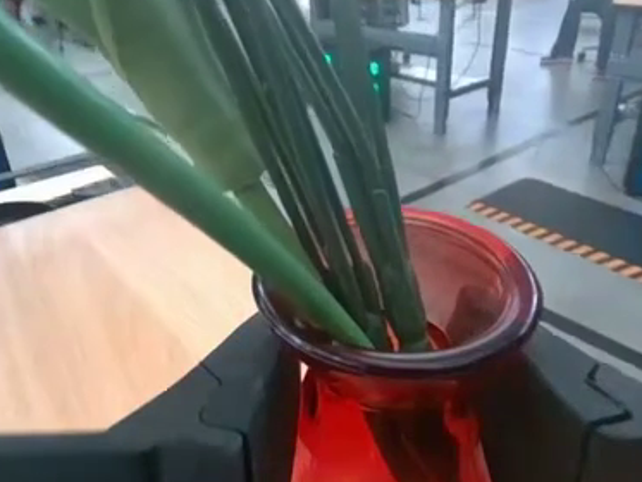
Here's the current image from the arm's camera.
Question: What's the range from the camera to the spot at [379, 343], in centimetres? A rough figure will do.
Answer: 9 cm.

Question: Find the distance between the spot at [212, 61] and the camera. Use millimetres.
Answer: 74 mm.

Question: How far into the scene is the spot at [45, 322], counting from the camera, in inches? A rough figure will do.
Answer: 11 in.

